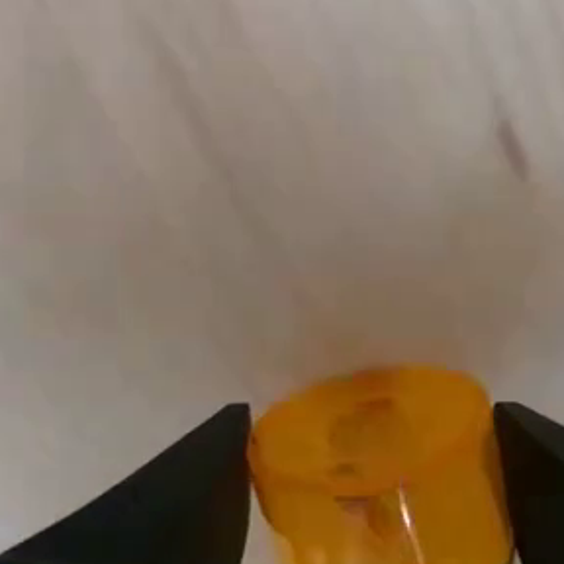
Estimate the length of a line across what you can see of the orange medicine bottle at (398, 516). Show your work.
True span ≈ 3.4 cm
Edge pixels: (279, 538), (504, 497)
Span in the image = √((504 - 279)² + (538 - 497)²) = 229 px
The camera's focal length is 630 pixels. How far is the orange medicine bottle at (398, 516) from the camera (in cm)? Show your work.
Depth = focal length × true span / span in the image = 630 × 3.4 / 229 = 9.4 cm
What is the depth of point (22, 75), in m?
0.095
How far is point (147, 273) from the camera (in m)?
0.106
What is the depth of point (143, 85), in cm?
9.6
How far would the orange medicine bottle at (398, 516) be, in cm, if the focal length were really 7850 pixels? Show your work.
Depth = focal length × true span / span in the image = 7850 × 3.4 / 229 = 116.6 cm
